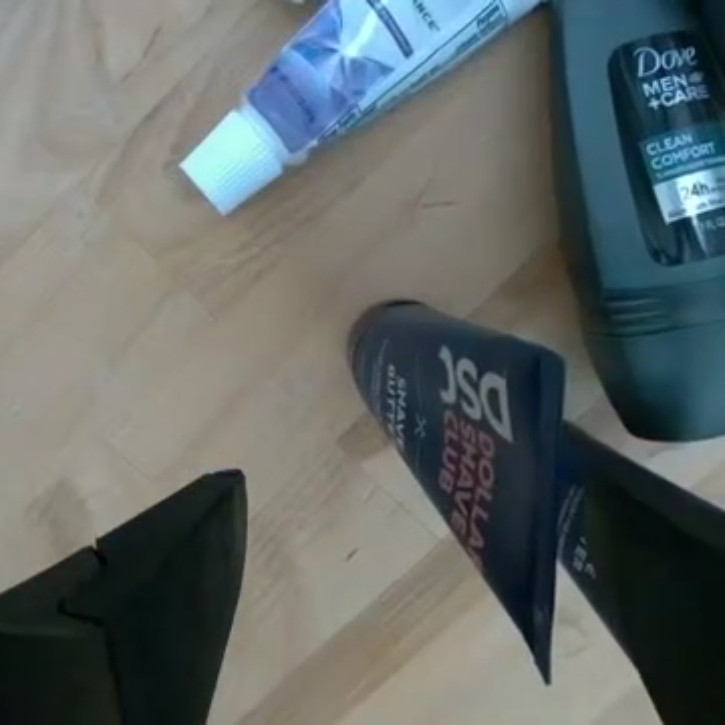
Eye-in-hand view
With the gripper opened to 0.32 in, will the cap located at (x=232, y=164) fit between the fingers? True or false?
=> False
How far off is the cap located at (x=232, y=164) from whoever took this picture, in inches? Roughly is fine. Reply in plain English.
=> The camera is 6 in from the cap located at (x=232, y=164).
